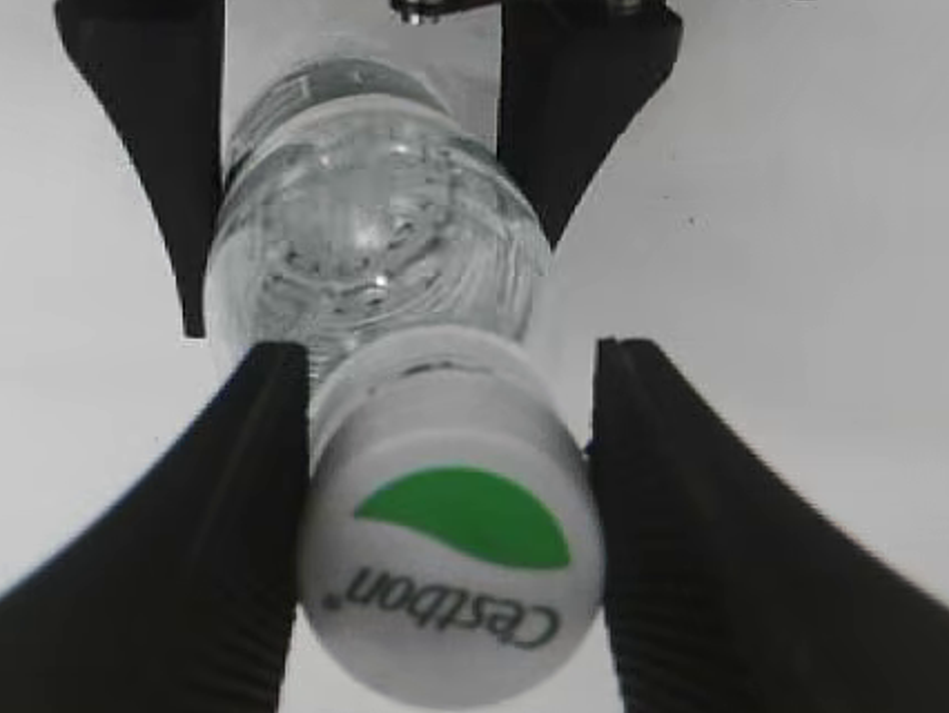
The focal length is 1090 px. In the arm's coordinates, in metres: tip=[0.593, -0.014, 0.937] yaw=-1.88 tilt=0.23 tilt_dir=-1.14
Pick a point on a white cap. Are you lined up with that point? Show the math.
White cap: at (446, 555)
Spot straight below the gripper: (455, 429)
Offset right in the picture ≈ -0.005 m
Offset up in the picture ≈ -0.004 m
Picture right, in the arm's axes = (cos(yaw), sin(yaw)) = (cos(-1.88), sin(-1.88)) = (-0.304, -0.953)
Picture up, in the arm's axes = (-sin(yaw), cos(yaw)) = (0.953, -0.304)
Move = offset right × picture right + offset up × picture up = -0.005 × (-0.304, -0.953) + (-0.004) × (0.953, -0.304) = (-0.002, 0.006) m
Goal = tip + move = (0.593, -0.014) + (-0.002, 0.006) = (0.591, -0.008) m
Distance to move = √((-0.002)² + 0.006²) = 0.006 m
Lined up (within 0.02 m)? 0.006 < 0.02, so yes
